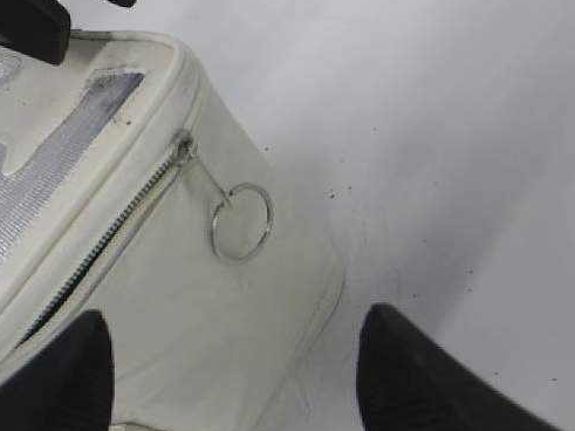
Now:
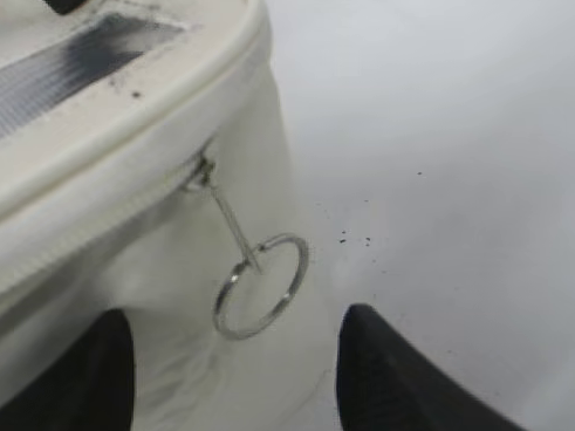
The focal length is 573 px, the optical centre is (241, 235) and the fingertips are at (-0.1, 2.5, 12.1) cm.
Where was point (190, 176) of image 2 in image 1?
[175, 155]
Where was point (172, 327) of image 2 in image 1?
[194, 262]
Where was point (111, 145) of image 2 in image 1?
[123, 152]
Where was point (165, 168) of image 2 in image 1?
[154, 154]
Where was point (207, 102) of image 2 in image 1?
[167, 111]
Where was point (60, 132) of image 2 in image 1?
[96, 157]
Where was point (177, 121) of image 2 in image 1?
[153, 127]
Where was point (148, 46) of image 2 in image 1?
[127, 92]
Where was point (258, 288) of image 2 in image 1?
[250, 227]
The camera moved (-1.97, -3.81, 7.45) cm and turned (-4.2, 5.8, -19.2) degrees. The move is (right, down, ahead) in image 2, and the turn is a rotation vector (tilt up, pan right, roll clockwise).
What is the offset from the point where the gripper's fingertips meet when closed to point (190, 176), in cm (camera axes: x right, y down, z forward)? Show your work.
Same point in image 1: (175, 155)
Lens distortion: small
Corrected for the turn = (175, 155) rotated by (4.2, -5.8, 19.2) degrees = (153, 83)
Parallax in y = 83 - 176 = -93 px
Pixels from centre = 83 - 235 = -152 px
Depth = (focal length · move down - pixels from centre · move ahead) / parallax = (573 · (-3.81) - (-152) · 7.45) / (-93) = (-2183.13 - (-1132.4)) / (-93) = -1050.73 / (-93) = 11.3 cm
Right of the camera = (x - centre x) · depth / focal length = (190 - 241) · 11.3 / 573 = -1.0 cm
Down from the camera = (y - centre y) · depth / focal length = (176 - 235) · 11.3 / 573 = -1.2 cm
From the fingertips = (right, down, depth) - fingertips = (-1.0, -1.2, 11.3) - (-0.1, 2.5, 12.1) = (-0.9, -3.7, -0.8) cm
If I closed now, would that point be between the fingertips? no
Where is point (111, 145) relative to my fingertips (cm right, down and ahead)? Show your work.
Same point in image 1: (123, 152)
Lens distortion: small
Corrected for the turn = (123, 152) rotated by (4.2, -5.8, 19.2) degrees = (103, 61)
Parallax in y = 61 - 145 = -84 px
Pixels from centre = 61 - 235 = -174 px
Depth = (focal length · move down - pixels from centre · move ahead) / parallax = (573 · (-3.81) - (-174) · 7.45) / (-84) = (-2183.13 - (-1296.3)) / (-84) = -886.83 / (-84) = 10.6 cm
Right of the camera = (x - centre x) · depth / focal length = (111 - 241) · 10.6 / 573 = -2.4 cm
Down from the camera = (y - centre y) · depth / focal length = (145 - 235) · 10.6 / 573 = -1.7 cm
From the fingertips = (right, down, depth) - fingertips = (-2.4, -1.7, 10.6) - (-0.1, 2.5, 12.1) = (-2.3, -4.2, -1.5) cm
If I closed now, would that point be between the fingertips? no
